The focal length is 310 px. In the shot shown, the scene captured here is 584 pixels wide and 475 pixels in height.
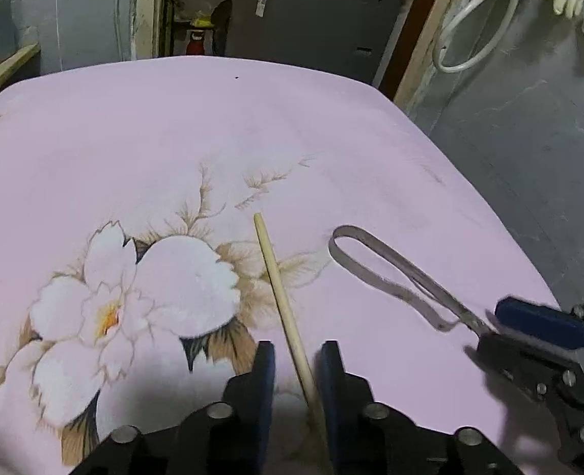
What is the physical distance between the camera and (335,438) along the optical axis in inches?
2.71

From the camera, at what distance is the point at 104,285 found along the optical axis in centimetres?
11.8

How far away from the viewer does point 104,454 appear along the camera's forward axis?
5.1 centimetres

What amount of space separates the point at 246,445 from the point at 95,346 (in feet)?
0.253

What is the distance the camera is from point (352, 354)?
0.125 meters

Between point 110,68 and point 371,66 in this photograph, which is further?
point 371,66

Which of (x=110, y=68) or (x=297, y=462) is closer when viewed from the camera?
(x=297, y=462)

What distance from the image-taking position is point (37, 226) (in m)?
0.129

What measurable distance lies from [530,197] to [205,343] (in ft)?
2.623

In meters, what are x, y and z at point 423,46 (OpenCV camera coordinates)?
(0.355, -0.538, 0.693)

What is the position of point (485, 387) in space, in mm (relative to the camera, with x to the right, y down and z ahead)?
(99, 73, 123)

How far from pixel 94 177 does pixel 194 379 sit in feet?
0.433

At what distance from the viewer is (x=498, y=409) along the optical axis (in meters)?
0.115

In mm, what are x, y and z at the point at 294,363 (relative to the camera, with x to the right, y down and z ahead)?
(1, 50, 119)

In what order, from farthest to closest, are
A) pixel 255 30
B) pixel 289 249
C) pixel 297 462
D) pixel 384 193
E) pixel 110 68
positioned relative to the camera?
pixel 255 30
pixel 110 68
pixel 384 193
pixel 289 249
pixel 297 462

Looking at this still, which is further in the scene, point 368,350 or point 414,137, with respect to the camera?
point 414,137

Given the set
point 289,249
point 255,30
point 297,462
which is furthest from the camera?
point 255,30

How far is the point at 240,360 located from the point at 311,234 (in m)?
0.077

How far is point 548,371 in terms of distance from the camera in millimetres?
90

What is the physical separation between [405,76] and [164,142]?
0.840 metres

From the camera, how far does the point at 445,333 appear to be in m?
0.139

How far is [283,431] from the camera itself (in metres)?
0.100

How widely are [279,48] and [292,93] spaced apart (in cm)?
84.7
